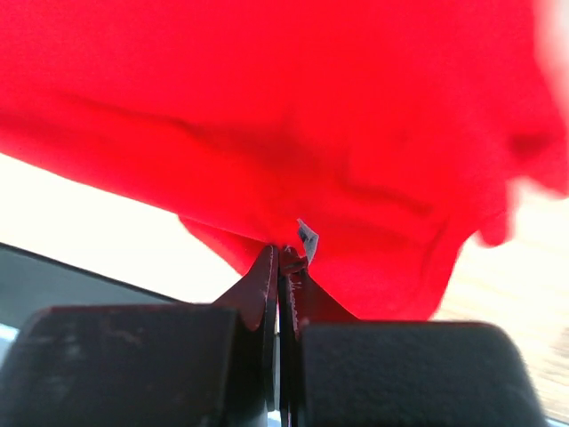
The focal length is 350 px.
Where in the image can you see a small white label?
(307, 237)

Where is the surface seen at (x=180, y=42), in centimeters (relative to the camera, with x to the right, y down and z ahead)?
(-5.5, -8.8, 17.9)

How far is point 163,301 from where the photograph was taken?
0.957 ft

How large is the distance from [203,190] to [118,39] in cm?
9.3

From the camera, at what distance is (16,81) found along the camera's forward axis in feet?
0.64

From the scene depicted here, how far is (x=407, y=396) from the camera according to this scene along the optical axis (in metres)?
0.03

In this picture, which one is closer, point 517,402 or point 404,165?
point 517,402

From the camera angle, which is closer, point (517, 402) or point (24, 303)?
point (517, 402)

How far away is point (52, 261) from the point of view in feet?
0.93

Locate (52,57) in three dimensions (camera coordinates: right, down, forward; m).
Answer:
(-0.128, -0.085, 0.188)

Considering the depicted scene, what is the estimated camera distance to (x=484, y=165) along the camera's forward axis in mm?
192

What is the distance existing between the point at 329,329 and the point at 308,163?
7.06 inches

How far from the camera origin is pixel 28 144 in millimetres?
213

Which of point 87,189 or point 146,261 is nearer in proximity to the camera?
point 87,189

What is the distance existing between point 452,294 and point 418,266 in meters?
0.04

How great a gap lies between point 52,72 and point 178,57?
7.4cm

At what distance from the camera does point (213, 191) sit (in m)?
0.22

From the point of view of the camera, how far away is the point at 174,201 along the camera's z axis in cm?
22.3
